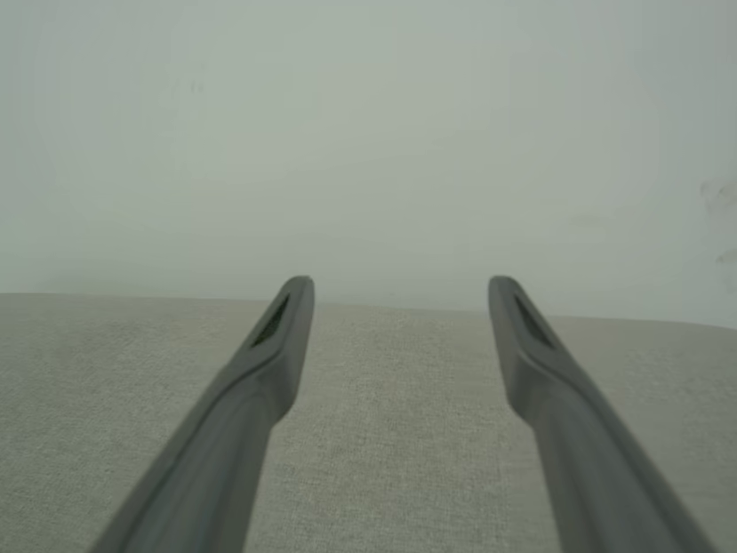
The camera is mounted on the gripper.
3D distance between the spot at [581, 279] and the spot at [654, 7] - 0.357 m
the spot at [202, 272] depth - 0.745 m
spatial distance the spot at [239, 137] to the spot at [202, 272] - 0.239 m
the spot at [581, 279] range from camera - 0.618 m
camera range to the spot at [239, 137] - 0.643 m
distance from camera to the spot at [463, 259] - 0.642 m
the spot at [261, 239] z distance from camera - 0.699 m
